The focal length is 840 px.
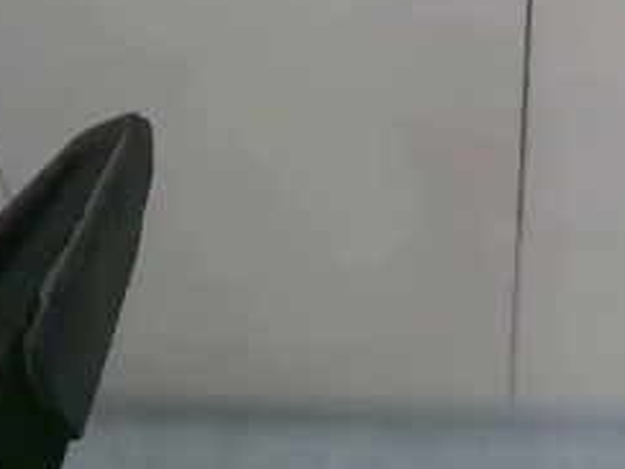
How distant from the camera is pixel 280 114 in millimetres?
625

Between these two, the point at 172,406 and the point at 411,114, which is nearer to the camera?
the point at 411,114

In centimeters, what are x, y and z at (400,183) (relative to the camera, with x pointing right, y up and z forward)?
(7.1, 4.1, 65.8)

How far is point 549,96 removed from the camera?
574 millimetres

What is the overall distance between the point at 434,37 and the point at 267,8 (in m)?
0.12

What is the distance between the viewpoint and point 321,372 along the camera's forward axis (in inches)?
33.54

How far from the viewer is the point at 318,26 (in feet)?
1.86

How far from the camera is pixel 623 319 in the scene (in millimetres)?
747

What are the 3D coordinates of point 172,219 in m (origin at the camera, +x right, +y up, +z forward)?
(-0.112, 0.014, 0.711)

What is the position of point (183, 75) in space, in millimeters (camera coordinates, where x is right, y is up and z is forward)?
(-91, 115, 611)

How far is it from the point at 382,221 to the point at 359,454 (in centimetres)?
27.3

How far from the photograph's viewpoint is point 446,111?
0.60m

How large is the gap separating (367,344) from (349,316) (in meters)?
0.04

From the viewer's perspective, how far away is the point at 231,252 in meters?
0.73

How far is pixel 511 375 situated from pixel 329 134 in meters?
0.34

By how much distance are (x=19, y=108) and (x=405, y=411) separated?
0.47 metres

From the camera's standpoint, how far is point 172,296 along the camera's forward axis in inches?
31.09

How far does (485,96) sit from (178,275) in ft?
1.07

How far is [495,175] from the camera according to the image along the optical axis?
64.3 centimetres
